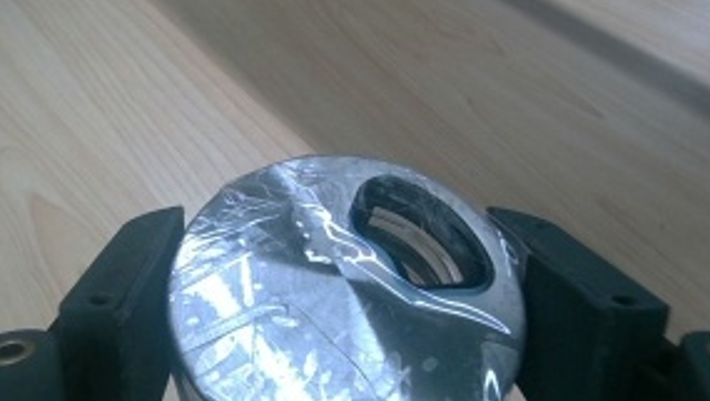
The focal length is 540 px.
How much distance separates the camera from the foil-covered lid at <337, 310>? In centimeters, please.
8.1 centimeters

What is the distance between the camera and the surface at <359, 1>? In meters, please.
0.487 meters

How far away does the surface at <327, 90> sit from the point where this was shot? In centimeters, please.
40.8 centimeters

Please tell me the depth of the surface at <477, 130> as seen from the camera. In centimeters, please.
39.0 centimeters

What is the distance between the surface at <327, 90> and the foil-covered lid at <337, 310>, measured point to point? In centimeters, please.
34.2 centimeters

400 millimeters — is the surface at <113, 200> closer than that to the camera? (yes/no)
yes

